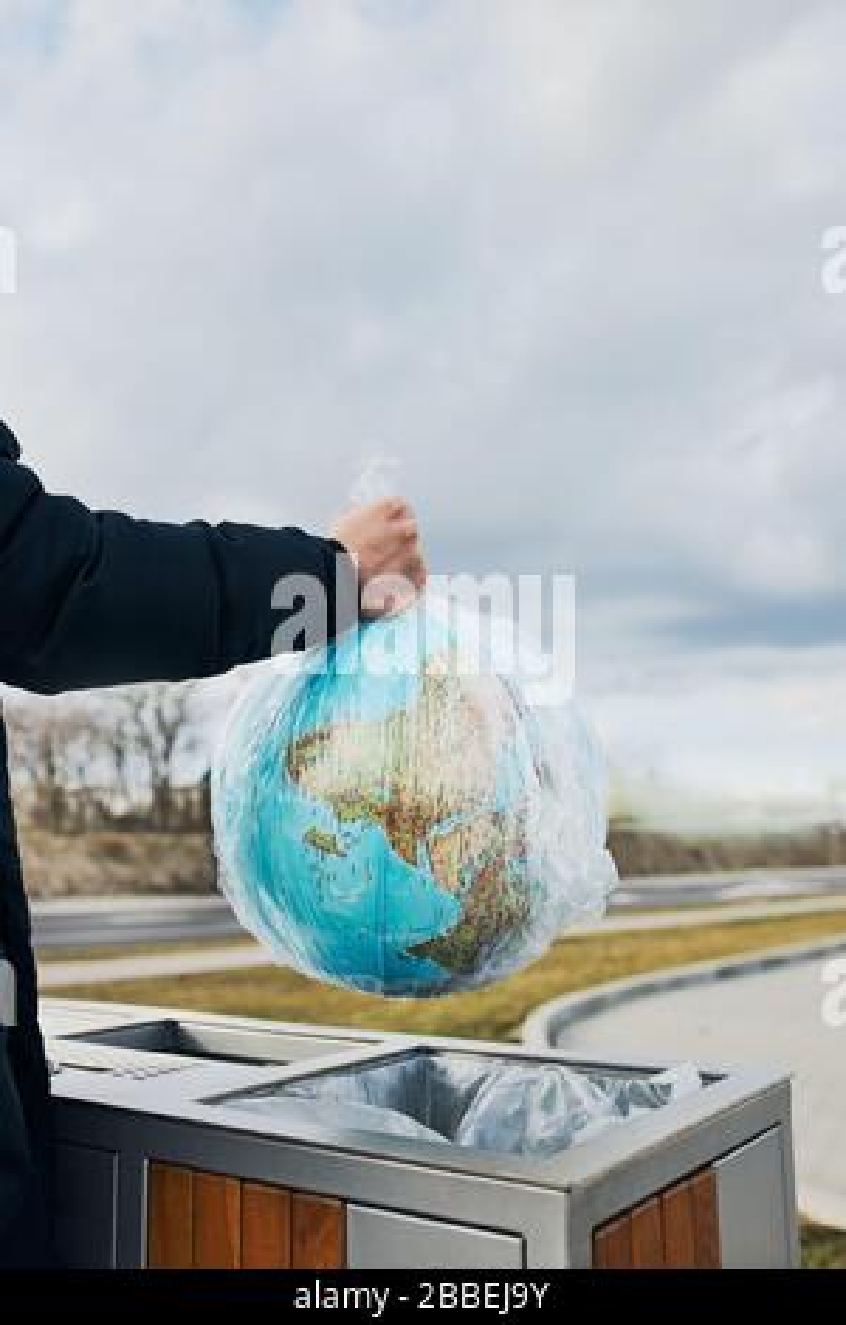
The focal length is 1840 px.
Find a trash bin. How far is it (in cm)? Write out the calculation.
Pixel: (404, 1148)
Opposite edges: (60, 1131), (788, 1176)
Span in pixels = √((788 − 60)² + (1176 − 1131)²) = 729 px
True span ≈ 73.2 cm
Distance = focal length × true span ÷ span in pixels = 1840 × 73.2 ÷ 729 = 184.8 cm
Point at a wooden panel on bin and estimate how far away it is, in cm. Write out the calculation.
Pixel: (664, 1230)
Opposite edges: (593, 1258), (717, 1210)
Span in pixels = √((717 − 593)² + (1258 − 1210)²) = 133 px
True span ≈ 12.6 cm
Distance = focal length × true span ÷ span in pixels = 1840 × 12.6 ÷ 133 = 174.3 cm
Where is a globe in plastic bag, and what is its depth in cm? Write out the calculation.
Pixel: (407, 810)
Opposite edges: (218, 754), (613, 872)
Span in pixels = √((613 − 218)² + (872 − 754)²) = 412 px
True span ≈ 41.5 cm
Distance = focal length × true span ÷ span in pixels = 1840 × 41.5 ÷ 412 = 185.3 cm
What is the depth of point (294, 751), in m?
1.865
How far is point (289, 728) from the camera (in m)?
1.877
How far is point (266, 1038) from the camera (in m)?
2.320
